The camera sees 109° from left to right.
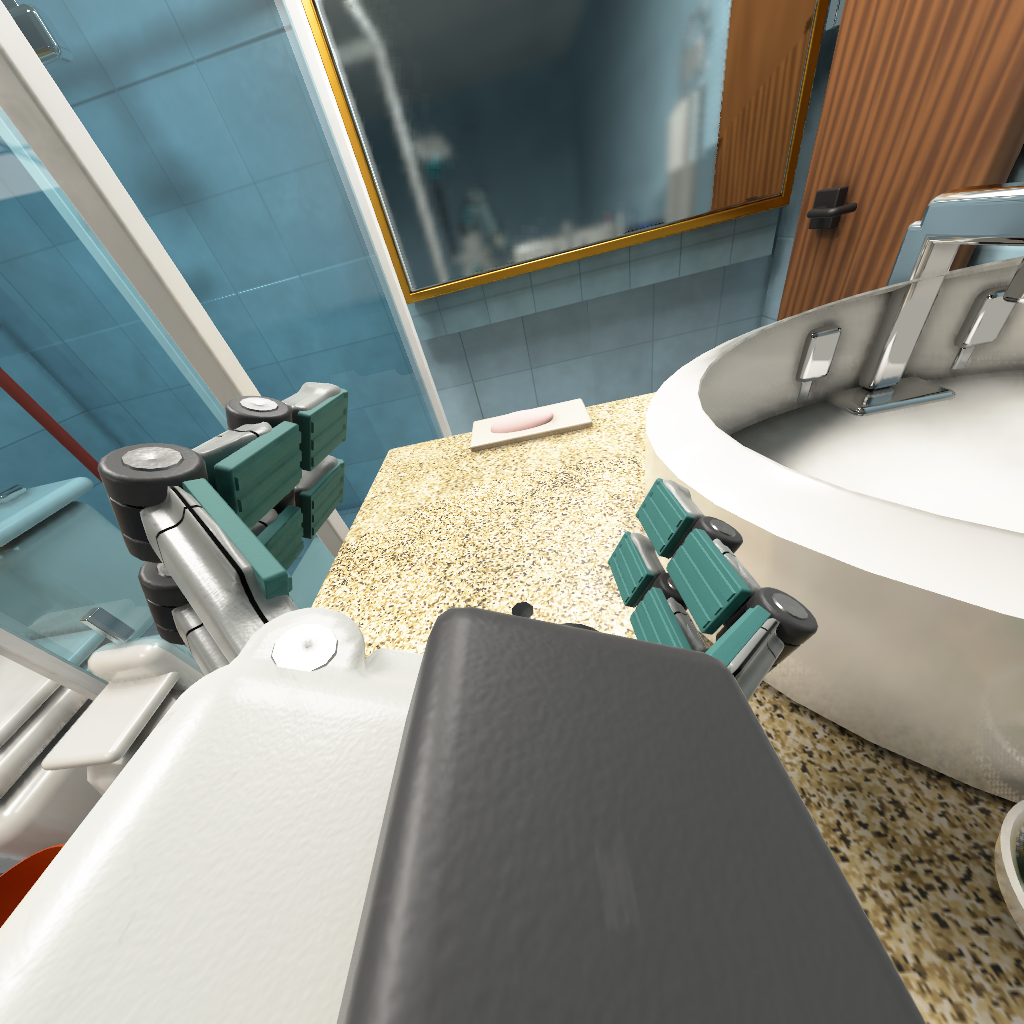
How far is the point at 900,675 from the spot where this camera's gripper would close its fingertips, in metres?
0.206

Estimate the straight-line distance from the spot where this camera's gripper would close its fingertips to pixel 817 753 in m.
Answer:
0.245

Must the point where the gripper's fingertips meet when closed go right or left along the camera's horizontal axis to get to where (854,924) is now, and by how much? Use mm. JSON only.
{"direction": "right", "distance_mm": 27}

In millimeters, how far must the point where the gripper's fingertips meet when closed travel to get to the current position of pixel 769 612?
98

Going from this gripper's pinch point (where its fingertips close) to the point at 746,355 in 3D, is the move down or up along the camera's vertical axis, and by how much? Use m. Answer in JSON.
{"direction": "up", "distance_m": 0.163}

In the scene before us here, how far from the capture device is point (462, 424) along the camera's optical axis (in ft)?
6.526

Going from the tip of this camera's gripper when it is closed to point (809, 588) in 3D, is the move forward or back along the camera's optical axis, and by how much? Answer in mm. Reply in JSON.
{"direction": "forward", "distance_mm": 28}

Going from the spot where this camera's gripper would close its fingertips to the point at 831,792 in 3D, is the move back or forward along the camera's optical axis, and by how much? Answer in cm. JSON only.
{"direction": "forward", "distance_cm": 4.8}

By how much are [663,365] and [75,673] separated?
242.9cm

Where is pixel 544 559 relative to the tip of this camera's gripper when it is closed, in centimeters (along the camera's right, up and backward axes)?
(4.0, -5.9, -22.7)

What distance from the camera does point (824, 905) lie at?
0.074 feet

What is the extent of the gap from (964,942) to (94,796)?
1.777m

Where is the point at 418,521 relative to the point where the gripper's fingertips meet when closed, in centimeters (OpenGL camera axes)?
(-11.7, -2.2, -32.8)

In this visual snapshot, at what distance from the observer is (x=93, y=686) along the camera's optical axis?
1.020 meters

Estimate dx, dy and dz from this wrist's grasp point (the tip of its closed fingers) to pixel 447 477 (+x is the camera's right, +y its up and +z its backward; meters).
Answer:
(-0.092, 0.043, -0.401)

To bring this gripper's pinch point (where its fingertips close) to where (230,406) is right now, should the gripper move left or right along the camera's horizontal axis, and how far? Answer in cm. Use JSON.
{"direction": "left", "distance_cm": 6.6}

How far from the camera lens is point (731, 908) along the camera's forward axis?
2.1cm

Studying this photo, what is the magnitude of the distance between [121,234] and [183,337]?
106 mm

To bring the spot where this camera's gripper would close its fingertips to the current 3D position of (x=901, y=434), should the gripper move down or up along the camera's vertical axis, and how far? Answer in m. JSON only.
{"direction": "up", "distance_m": 0.073}

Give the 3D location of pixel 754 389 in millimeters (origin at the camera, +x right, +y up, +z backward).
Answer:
(290, 146, -433)
